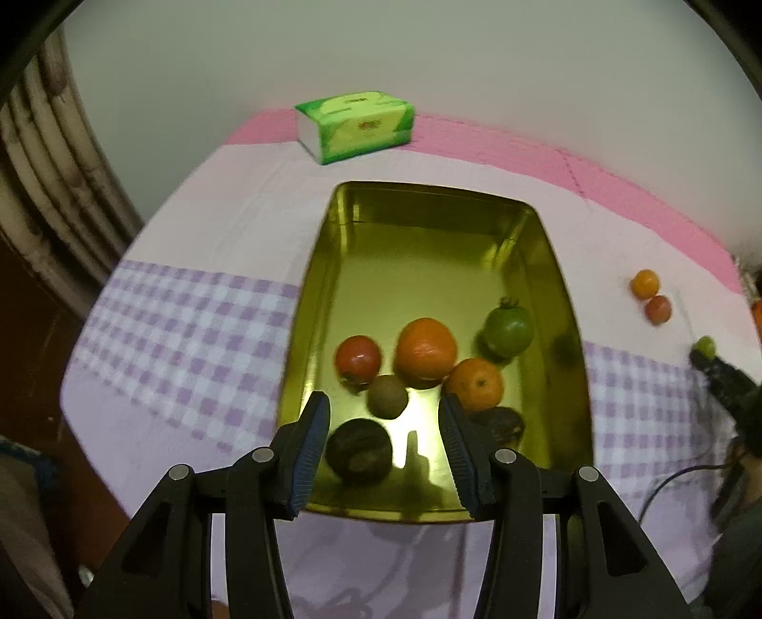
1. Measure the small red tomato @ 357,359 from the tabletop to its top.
0.027 m
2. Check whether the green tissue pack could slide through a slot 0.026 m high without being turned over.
No
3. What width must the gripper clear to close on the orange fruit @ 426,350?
0.037 m
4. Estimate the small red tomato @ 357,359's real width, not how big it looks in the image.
0.030 m
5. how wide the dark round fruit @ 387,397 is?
0.025 m
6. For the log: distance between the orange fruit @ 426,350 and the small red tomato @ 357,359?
0.040 m
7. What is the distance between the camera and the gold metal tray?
0.241 m
